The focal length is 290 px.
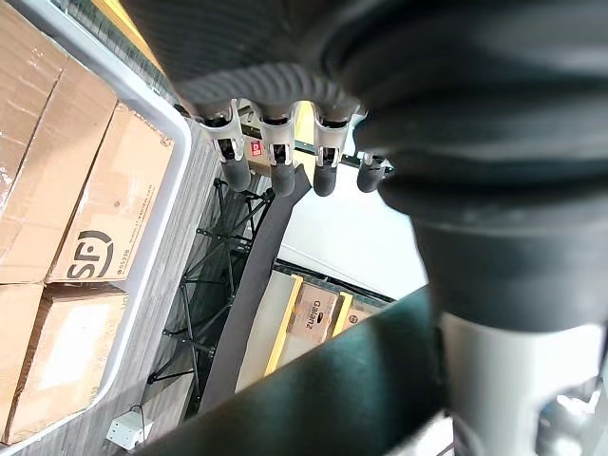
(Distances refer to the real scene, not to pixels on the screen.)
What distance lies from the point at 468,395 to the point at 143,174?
51.4cm

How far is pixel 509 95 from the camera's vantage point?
0.045 m

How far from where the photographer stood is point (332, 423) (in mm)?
76

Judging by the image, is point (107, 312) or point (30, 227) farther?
point (107, 312)

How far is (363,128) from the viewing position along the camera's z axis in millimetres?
71

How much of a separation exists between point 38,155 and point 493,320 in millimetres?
408

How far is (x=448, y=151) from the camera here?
2.08 inches

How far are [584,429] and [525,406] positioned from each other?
0.030 m

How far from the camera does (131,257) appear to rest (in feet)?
1.608

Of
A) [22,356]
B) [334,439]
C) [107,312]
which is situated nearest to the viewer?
[334,439]

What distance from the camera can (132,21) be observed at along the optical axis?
0.068 metres

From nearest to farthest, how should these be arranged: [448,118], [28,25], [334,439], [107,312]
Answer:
[448,118] → [334,439] → [28,25] → [107,312]

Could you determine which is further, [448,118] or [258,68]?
[258,68]

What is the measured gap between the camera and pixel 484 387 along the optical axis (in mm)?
66

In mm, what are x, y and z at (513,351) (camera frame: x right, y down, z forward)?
(42, 24, 60)

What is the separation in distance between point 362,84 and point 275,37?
0.075 feet

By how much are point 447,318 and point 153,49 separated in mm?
101

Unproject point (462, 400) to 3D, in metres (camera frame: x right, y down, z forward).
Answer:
(0.037, 0.040, 0.071)

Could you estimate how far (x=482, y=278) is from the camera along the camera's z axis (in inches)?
2.27

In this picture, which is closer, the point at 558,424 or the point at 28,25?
the point at 558,424

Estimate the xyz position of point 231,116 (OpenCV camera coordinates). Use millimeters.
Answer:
(-36, -52, 123)

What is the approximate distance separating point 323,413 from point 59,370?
50.6 centimetres

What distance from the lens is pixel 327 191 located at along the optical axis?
178mm
